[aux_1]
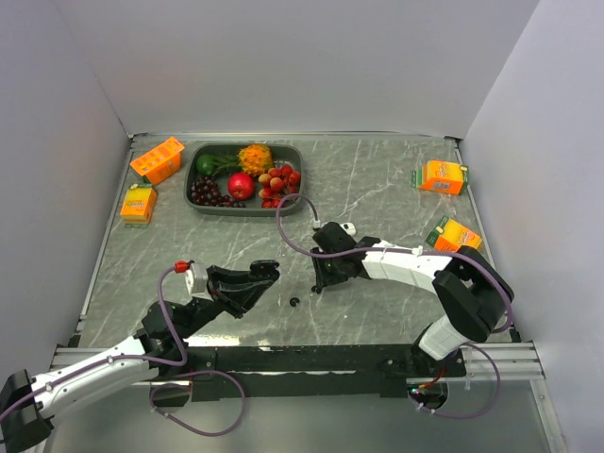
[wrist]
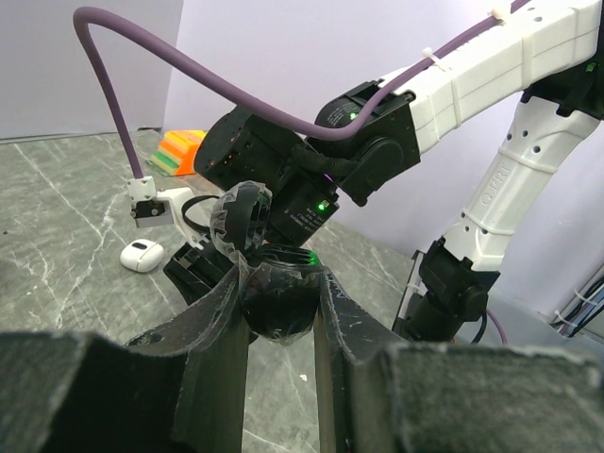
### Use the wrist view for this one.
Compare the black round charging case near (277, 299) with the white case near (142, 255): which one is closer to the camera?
black round charging case

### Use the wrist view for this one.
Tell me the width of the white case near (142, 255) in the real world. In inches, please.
1.9

